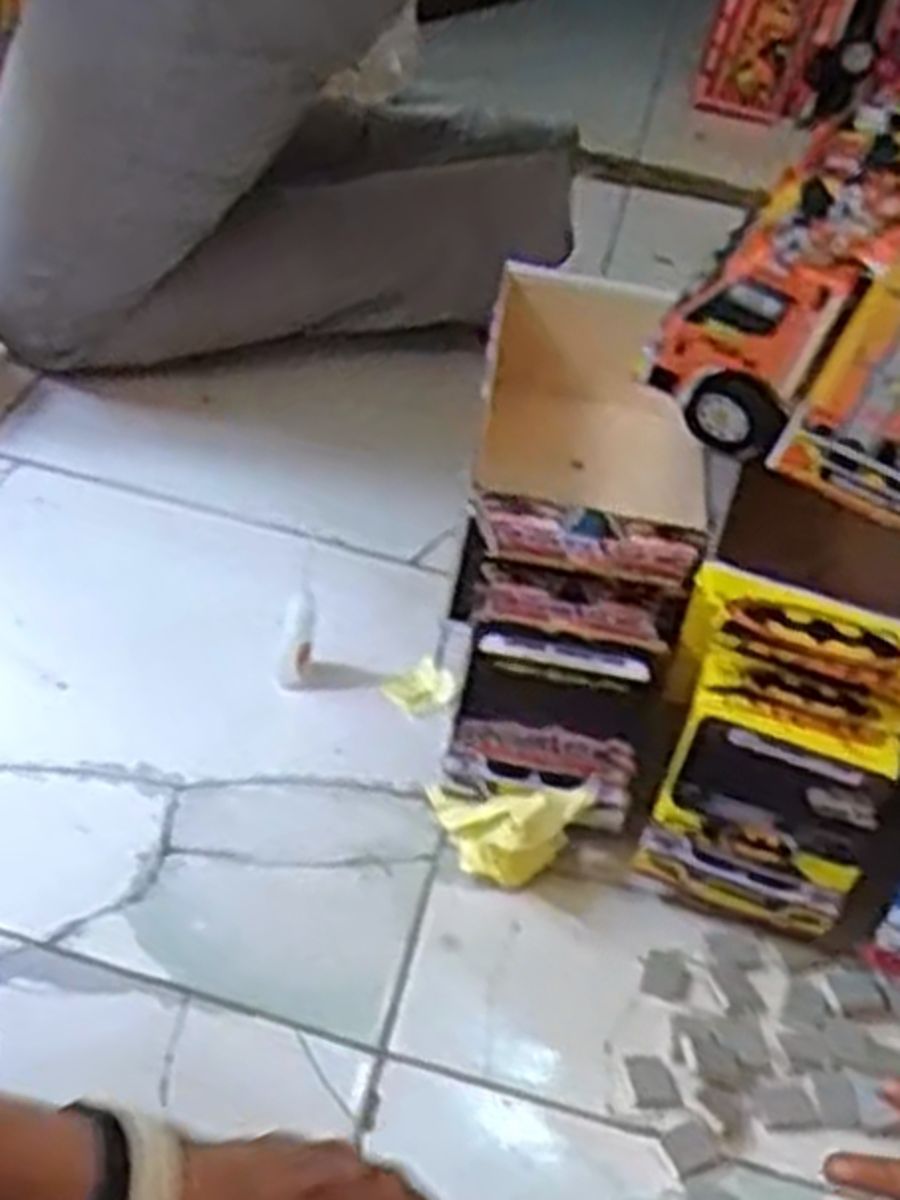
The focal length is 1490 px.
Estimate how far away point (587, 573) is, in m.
0.815
